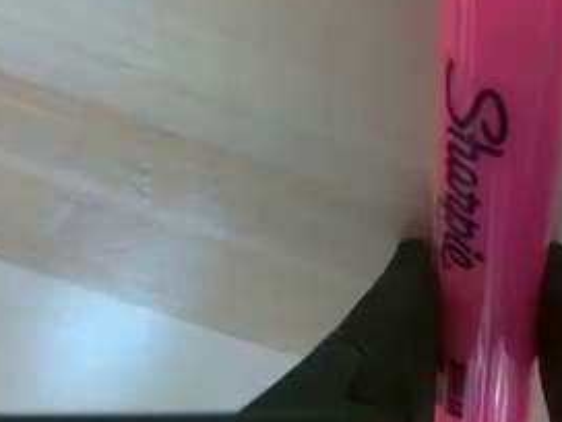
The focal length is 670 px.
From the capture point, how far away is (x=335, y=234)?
0.106 metres

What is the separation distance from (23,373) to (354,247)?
0.225 ft

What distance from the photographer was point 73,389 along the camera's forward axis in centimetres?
13.7

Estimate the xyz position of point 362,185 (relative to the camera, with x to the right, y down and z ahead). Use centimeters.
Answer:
(1.2, -0.4, 10.0)

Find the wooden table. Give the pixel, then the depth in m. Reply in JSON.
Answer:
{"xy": [7, 23], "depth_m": 0.096}

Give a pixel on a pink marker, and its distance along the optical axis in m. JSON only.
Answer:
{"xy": [503, 87], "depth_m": 0.070}

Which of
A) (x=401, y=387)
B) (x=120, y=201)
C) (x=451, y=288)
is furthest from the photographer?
(x=120, y=201)

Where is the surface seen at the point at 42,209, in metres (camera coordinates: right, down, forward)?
(-0.036, -0.001, 0.114)

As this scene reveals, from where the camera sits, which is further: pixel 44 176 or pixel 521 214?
pixel 44 176

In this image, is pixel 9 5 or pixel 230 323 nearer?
pixel 9 5

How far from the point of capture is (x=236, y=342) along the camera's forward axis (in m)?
0.123

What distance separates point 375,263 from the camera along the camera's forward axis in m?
0.108

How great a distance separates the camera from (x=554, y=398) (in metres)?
0.087

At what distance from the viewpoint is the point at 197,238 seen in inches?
4.39

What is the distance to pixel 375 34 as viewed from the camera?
0.086 meters

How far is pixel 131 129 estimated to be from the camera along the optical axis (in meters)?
0.102

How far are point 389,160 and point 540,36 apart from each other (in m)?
0.034

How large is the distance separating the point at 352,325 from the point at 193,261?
0.140 feet

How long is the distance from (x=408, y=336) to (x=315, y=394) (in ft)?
0.051
